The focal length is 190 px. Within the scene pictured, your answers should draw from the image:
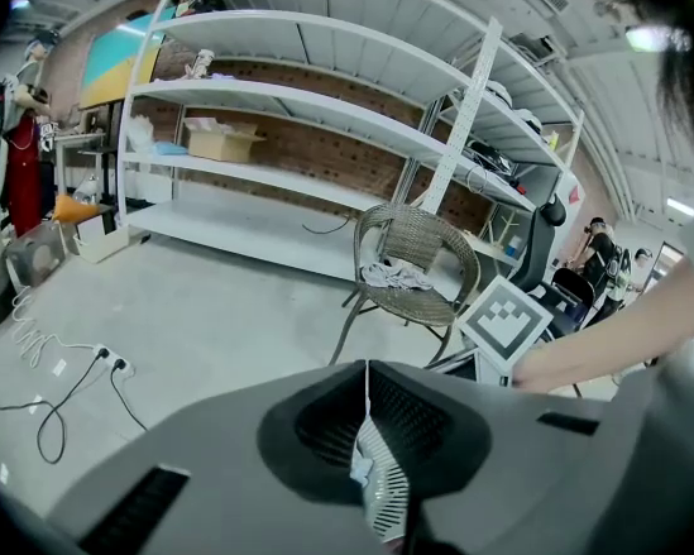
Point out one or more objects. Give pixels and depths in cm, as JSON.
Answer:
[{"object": "chair", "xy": [407, 273], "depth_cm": 77.5}]

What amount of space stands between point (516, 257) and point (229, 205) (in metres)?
2.45

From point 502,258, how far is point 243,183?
7.080ft

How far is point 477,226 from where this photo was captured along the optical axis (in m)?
1.69

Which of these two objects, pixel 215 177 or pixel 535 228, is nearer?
pixel 535 228

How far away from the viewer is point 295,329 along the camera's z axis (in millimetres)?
909

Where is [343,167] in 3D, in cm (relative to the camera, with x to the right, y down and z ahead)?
(-4.1, -88.5, 140.6)

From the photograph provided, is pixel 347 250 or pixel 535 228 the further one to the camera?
pixel 347 250

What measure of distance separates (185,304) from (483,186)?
1.95m

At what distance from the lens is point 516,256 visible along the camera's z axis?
1195mm

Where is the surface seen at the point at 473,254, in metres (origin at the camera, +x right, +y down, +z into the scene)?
(0.550, -0.096, 0.730)

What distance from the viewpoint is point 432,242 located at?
85.9 cm

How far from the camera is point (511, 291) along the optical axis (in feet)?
0.46

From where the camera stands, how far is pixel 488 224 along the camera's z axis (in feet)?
5.17

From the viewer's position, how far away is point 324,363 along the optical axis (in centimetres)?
78.9

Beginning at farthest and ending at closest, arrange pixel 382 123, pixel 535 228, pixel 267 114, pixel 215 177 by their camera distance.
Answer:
pixel 215 177 → pixel 267 114 → pixel 535 228 → pixel 382 123

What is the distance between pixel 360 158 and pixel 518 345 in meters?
1.61

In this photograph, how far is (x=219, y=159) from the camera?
84.9 centimetres
